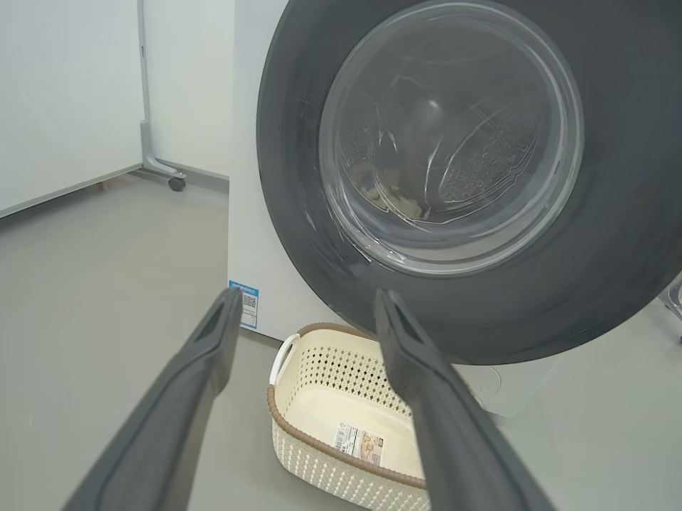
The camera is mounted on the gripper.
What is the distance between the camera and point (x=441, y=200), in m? That's 0.53 metres.
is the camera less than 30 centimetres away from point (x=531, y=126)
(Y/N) N.
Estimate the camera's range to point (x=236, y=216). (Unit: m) The depth is 0.59 metres.
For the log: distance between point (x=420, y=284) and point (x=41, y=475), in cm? ~60 centimetres
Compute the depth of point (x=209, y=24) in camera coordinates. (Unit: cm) 110 centimetres from the camera.
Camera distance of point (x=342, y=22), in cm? Approximately 41 centimetres.
